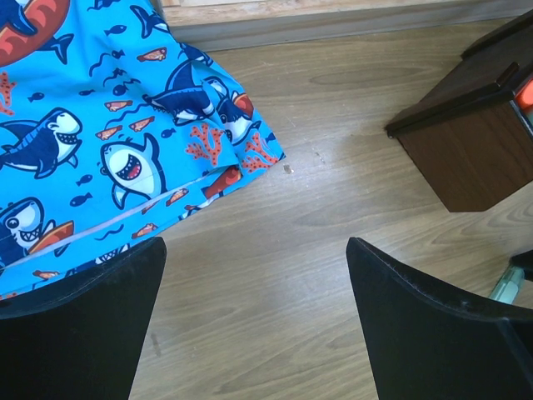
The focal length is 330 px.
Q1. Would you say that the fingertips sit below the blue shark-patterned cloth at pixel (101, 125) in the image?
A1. Yes.

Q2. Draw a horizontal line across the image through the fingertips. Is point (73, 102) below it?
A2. No.

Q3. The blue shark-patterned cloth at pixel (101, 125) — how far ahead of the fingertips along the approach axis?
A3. Around 6.5 inches.

